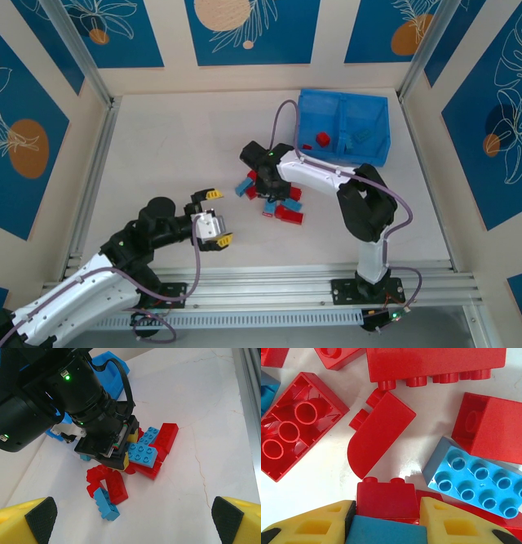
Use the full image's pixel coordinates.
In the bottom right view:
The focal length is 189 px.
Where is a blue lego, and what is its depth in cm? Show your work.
Location: (384, 538)
Endpoints: (348, 535), (426, 535)
Span in the image = 426 − 348 = 78 px
Physical span ≈ 2.6 cm
Distance = focal length × physical span / span in the image = 189 × 2.6 / 78 = 6.3 cm
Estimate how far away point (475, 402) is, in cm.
10.5
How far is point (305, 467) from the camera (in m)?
0.140
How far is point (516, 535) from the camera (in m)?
0.131
